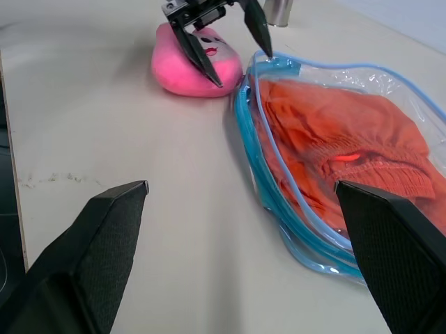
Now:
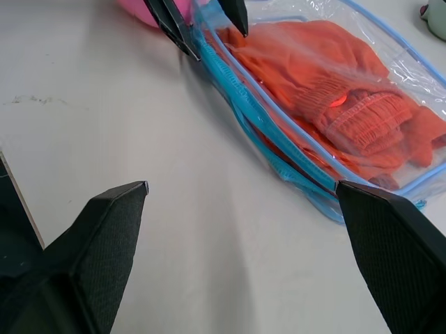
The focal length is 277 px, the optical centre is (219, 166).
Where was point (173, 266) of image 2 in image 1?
out of view
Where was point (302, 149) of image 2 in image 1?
moved
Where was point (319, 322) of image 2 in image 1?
out of view
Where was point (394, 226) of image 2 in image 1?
on the gripper
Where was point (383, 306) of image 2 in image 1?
on the gripper
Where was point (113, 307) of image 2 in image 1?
on the gripper
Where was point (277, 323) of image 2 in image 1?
out of view
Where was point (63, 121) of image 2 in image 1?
hidden
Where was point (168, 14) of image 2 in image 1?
moved
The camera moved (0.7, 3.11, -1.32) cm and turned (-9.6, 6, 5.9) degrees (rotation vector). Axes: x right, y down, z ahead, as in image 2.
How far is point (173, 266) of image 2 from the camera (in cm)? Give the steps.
In image 1: out of view, so can't triangulate
Depth ≈ 16.8 cm
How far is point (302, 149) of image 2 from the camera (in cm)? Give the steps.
In image 1: it moved, so can't triangulate
Depth ≈ 19.8 cm
